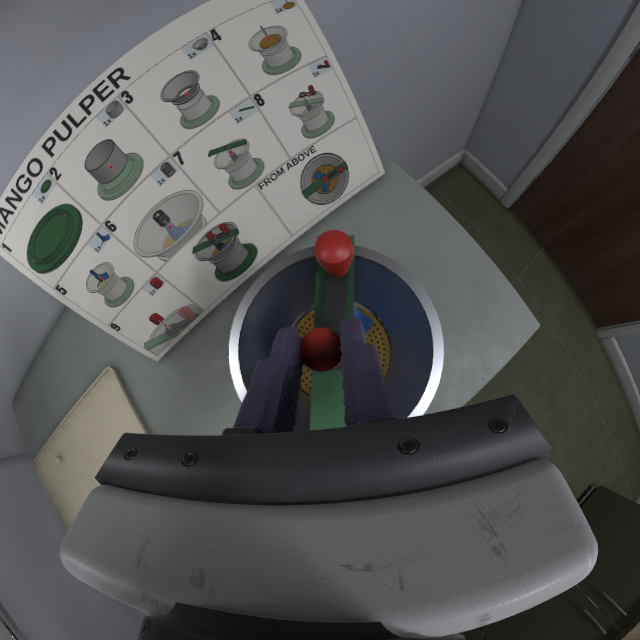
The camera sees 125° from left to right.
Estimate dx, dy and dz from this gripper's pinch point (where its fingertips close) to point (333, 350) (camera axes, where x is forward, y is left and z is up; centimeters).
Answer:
(-1.2, -0.6, -0.5)

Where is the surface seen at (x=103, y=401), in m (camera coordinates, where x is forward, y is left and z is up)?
(0.382, 0.362, -0.136)

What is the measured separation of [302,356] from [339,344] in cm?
1.9

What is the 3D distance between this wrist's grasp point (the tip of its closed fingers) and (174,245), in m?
0.236

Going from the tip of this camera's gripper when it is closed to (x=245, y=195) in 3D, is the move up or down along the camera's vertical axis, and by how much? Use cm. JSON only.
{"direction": "up", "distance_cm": 14.9}

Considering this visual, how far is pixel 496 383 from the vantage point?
3.562ft

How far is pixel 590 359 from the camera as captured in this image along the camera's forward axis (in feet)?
3.336

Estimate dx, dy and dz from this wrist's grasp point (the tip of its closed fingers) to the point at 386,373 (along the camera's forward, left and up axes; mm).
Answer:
(101, -59, -38)

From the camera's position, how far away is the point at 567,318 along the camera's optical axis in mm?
1065

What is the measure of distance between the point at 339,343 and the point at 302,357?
20mm

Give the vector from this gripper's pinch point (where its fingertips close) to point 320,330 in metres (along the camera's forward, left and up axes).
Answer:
(-0.008, 0.001, 0.005)

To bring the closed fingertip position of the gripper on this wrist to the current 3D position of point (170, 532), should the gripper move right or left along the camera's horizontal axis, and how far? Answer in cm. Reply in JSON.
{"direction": "left", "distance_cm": 3.0}

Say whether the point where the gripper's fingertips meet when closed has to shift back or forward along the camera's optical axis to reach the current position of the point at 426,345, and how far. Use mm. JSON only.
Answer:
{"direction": "forward", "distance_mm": 59}

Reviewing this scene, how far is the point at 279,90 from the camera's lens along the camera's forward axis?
0.237 metres

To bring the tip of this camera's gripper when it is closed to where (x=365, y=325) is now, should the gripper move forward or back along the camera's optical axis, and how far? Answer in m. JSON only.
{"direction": "forward", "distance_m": 0.107}

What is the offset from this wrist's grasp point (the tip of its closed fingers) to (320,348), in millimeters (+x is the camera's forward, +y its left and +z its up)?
(-11, 1, -4)

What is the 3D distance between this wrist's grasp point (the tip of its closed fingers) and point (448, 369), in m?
0.240

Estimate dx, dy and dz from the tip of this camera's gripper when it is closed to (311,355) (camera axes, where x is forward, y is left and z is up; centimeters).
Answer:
(-1.1, 0.5, -0.7)

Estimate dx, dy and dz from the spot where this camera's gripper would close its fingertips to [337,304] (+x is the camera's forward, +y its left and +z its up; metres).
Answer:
(0.045, -0.011, 0.021)

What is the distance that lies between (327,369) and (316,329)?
2.1 cm
